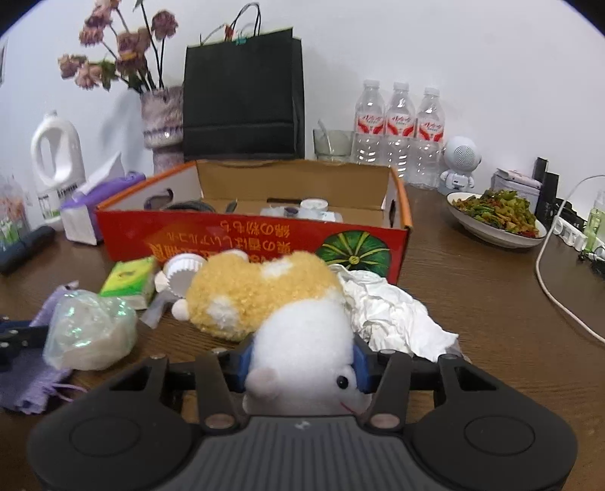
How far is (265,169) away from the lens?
42.2 cm

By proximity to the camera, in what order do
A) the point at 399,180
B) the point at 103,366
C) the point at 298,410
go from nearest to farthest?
the point at 298,410, the point at 103,366, the point at 399,180

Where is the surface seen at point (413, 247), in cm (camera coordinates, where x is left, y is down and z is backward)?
(-13.3, -3.1, -32.4)

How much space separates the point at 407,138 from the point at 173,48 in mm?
653

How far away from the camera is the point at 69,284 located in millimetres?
252

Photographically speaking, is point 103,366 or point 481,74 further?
point 481,74

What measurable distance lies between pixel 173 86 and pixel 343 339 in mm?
679

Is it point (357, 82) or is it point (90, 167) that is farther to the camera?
point (90, 167)

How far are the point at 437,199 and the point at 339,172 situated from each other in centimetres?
23.8

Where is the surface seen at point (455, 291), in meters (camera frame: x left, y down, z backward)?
(-0.149, 0.019, -0.248)

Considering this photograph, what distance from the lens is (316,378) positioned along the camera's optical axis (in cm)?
9.9

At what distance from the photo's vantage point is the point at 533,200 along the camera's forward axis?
45.8cm

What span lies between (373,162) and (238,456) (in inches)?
23.67

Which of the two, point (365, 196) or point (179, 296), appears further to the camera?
point (365, 196)

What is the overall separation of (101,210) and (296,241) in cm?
22.6

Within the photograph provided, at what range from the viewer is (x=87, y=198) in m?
0.308

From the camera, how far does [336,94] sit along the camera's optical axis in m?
0.532

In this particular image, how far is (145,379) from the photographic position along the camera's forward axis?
0.250 feet

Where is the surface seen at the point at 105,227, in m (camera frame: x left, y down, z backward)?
(0.227, -0.052, -0.261)

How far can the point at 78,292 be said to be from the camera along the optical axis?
0.155 m

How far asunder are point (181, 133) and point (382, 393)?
69.0cm

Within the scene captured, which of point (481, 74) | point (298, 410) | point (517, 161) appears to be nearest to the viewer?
point (298, 410)

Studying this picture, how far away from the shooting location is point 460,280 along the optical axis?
0.265m
